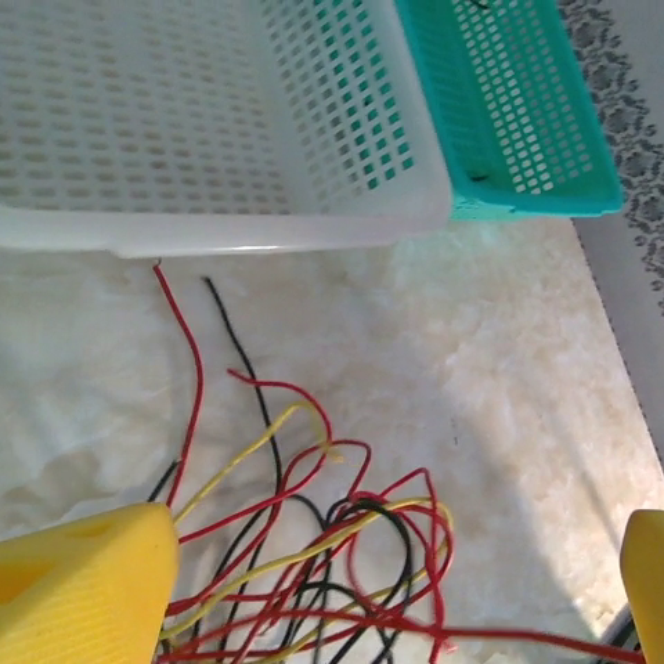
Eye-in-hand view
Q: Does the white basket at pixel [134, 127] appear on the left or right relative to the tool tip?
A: left
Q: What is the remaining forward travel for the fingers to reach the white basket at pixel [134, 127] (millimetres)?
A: 266
